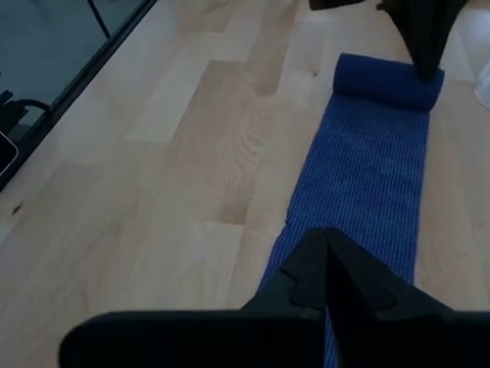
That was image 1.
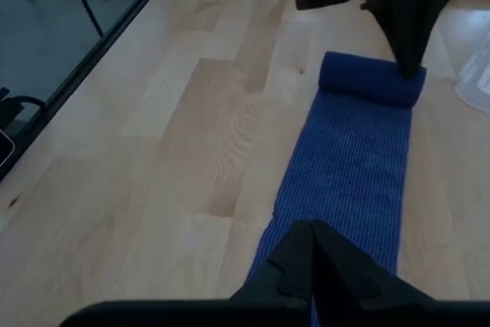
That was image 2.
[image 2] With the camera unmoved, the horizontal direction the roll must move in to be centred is left.
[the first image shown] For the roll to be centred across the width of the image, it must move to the left.
